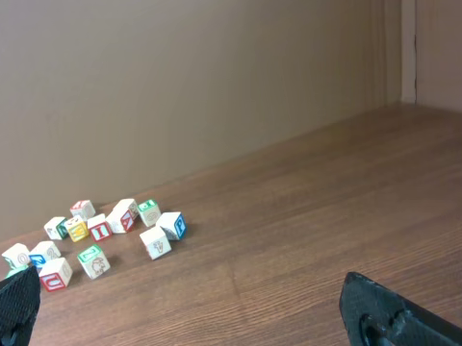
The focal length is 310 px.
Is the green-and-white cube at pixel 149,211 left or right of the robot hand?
Left
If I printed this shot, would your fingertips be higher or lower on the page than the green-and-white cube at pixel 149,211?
Lower
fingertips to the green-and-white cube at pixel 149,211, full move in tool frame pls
68 mm left, 196 mm down, 360 mm forward
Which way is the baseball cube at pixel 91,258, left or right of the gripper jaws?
Left
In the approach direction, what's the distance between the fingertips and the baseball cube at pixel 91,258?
269 mm
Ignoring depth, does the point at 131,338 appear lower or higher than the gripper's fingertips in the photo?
Lower
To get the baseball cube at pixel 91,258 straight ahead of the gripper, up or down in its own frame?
Down
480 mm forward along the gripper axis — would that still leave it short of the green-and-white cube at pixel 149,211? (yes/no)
No
